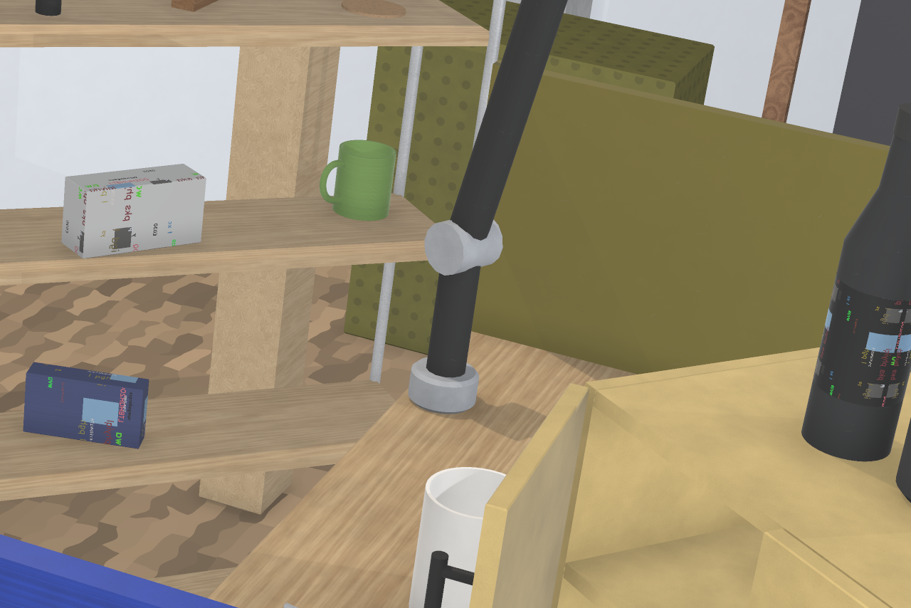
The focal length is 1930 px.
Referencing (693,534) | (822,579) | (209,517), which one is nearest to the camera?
(822,579)

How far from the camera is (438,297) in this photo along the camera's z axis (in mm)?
1880

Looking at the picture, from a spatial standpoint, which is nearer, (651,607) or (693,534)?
(651,607)

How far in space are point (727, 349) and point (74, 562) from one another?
3.690ft

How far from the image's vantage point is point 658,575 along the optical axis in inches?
53.69

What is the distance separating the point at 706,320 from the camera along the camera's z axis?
2010 mm

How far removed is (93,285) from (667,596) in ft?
9.330

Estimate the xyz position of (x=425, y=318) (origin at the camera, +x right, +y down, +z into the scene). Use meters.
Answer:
(-0.061, 0.029, 3.891)

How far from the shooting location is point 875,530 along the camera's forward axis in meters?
1.175

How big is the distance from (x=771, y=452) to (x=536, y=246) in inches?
31.97

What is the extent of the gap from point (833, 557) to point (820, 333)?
858 millimetres

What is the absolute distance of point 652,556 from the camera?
4.555 ft

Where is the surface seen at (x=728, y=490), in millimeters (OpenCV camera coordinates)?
(170, 116, 1204)

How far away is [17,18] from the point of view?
7.754 feet

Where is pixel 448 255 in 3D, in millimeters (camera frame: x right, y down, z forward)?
(-7, -47, 1845)

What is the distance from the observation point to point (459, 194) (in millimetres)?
1836

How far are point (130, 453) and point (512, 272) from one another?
2.738 ft

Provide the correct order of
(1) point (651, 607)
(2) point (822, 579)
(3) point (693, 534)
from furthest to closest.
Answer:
(3) point (693, 534) > (1) point (651, 607) > (2) point (822, 579)

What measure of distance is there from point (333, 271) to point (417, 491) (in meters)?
2.545

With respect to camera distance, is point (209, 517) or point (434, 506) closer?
point (434, 506)

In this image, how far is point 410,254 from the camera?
2677 mm

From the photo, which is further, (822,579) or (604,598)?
(604,598)

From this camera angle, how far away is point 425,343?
12.826ft
